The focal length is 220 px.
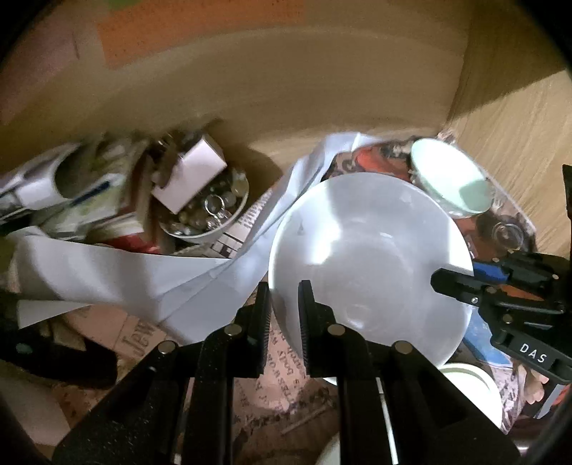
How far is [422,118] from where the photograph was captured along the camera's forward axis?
297 millimetres

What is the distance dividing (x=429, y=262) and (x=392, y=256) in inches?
1.18

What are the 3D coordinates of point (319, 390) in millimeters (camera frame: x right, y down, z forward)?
(28, 127, 143)

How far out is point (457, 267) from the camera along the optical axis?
11.6 centimetres

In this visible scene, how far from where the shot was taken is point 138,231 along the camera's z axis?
0.517ft

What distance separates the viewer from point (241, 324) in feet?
0.26

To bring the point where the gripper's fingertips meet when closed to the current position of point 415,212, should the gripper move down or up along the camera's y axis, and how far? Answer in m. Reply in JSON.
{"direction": "up", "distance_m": 0.050}

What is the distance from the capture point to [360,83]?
22.3 cm

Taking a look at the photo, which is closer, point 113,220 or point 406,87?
point 113,220

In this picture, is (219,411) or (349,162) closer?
(219,411)

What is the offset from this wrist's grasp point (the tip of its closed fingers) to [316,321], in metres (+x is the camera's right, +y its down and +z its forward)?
(0.012, -0.001, -0.050)

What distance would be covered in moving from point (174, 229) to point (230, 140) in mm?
120

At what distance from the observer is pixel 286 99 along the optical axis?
21.9 cm

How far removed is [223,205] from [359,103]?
0.736ft

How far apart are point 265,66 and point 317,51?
2.45 inches

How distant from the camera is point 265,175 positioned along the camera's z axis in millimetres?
285

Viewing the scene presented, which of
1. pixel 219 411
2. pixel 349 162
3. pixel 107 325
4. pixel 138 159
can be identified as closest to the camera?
pixel 219 411

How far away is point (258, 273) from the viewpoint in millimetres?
207

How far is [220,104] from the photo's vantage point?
0.20m

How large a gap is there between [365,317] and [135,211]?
190 mm

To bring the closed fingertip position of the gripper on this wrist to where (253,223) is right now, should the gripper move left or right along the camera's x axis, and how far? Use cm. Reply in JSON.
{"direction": "left", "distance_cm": 3.1}

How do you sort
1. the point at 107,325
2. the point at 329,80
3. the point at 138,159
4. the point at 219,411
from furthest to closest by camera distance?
the point at 329,80 > the point at 138,159 > the point at 107,325 > the point at 219,411

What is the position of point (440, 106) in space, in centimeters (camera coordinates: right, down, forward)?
(29.2, -24.0, 28.2)

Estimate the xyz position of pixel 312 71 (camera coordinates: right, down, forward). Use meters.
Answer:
(0.031, -0.184, 0.197)

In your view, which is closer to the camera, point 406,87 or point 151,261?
point 151,261

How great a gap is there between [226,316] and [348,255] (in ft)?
0.39

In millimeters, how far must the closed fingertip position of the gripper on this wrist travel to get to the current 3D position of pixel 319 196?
64
